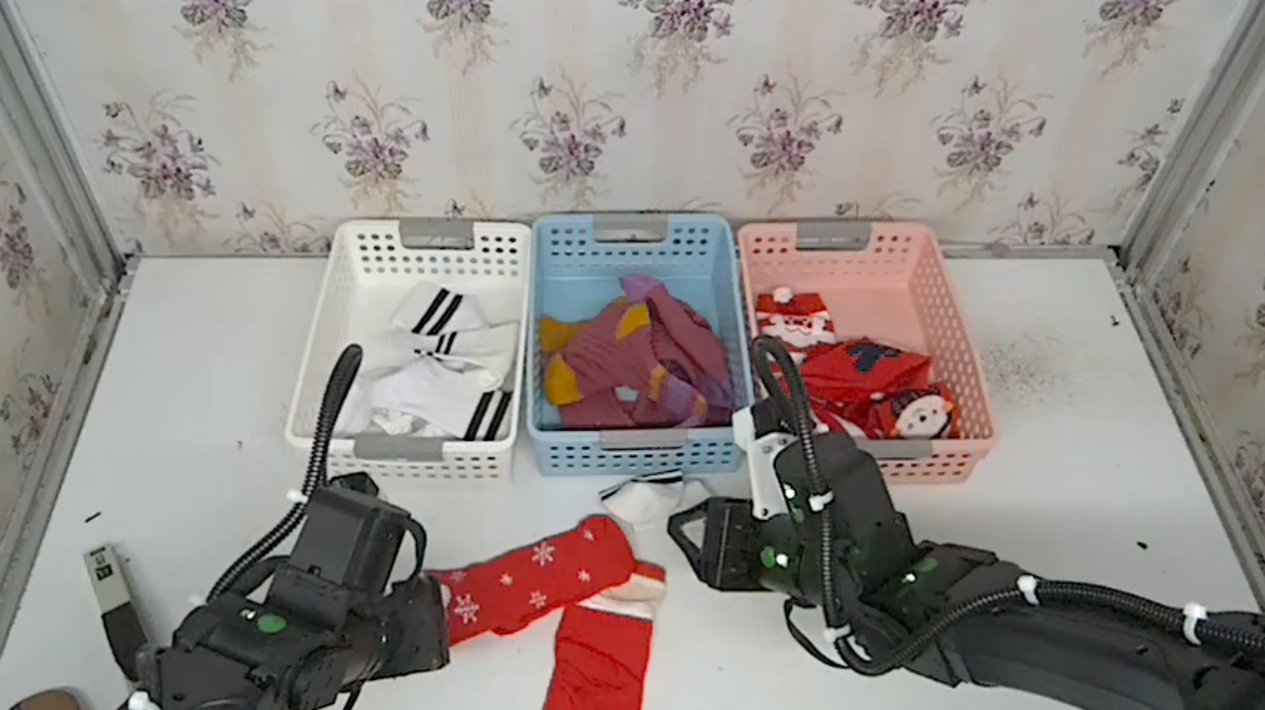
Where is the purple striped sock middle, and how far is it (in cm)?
(648, 361), 102.8 cm
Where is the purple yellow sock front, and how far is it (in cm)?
(571, 378), 107.7 cm
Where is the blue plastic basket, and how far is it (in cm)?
(633, 317), 105.1 cm
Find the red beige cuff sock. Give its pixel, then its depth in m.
(639, 594), 0.953 m
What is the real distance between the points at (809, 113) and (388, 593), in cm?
68.0
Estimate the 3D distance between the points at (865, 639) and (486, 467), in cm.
42.3
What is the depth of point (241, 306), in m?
1.212
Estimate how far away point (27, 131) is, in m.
1.073
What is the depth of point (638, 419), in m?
1.054
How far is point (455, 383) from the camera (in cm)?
104.6
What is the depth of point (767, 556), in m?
0.775
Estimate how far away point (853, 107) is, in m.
1.141
